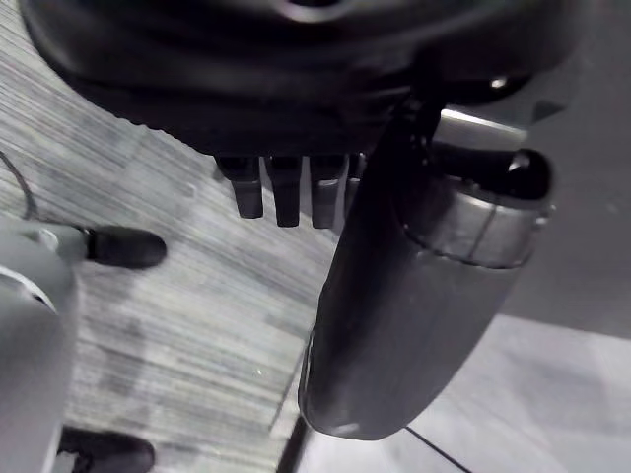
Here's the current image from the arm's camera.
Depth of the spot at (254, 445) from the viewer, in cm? roughly 66.1 cm
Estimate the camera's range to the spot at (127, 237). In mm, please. roughly 502 mm
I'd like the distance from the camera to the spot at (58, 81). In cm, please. roughly 48.0 cm
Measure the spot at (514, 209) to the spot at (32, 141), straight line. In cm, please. roughly 67.6 cm
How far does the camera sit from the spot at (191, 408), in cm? roughly 59.8 cm
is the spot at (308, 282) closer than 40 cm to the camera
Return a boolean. false
